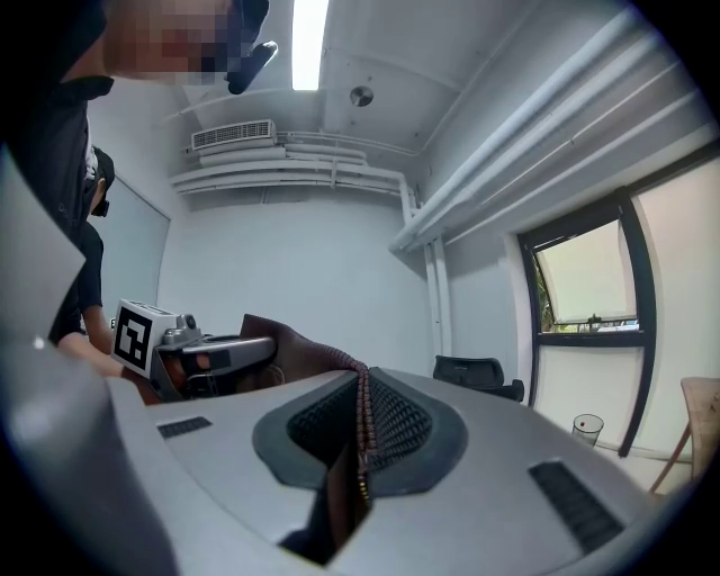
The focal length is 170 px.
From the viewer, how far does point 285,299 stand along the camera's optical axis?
69.19 inches

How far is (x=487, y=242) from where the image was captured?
129.4 centimetres

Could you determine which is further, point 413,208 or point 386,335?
point 386,335

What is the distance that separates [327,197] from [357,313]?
5.010 ft

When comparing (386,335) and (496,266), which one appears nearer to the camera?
(496,266)

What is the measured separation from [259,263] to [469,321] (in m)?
2.338

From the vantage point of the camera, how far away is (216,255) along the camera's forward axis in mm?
1640

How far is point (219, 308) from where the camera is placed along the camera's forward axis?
1.579m

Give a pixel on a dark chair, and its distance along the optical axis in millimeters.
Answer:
(478, 375), 609 millimeters

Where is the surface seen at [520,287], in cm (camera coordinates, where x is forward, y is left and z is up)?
(108.6, -126.5, -0.8)

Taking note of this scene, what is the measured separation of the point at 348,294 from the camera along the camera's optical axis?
1.914 meters

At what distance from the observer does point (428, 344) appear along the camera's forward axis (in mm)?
2032

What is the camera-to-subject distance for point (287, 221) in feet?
6.199

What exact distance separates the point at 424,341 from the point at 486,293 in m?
0.996

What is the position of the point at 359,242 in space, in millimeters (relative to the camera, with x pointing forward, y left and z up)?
(2044, 46, 539)

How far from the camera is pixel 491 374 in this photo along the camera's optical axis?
584 millimetres

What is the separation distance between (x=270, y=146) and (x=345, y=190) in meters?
1.079

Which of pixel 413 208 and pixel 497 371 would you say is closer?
pixel 497 371
